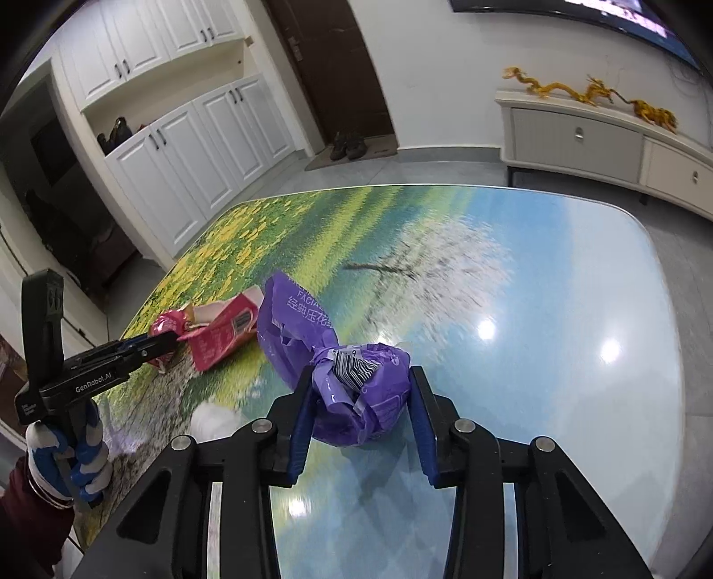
Does the gap between the lens and the crumpled purple tissue wrapper at x=357, y=392 exceed 20 centimetres? Yes or no? -> no
Say the depth of the spot at pixel x=191, y=260. Give it in centimetres. A rough figure will do. Say it as you would aloud. -> thirty-four centimetres
For this image, is the spot at pixel x=203, y=295 less than 16 centimetres away from the camera? Yes or no? -> no
Compute the depth of the spot at pixel x=469, y=253 in camera coordinates. Give it in centimetres. A rough figure will do. Say it as you would aloud. -> eighteen centimetres
please estimate depth for the spot at pixel x=470, y=303
Give it in centimetres. A rough figure will do. Say it as you would aloud. -> sixteen centimetres
What's the z-distance of the spot at pixel x=437, y=144 from the camera, in centimetres? A rough figure will do. Say it as you would aloud. -> one hundred twenty-eight centimetres
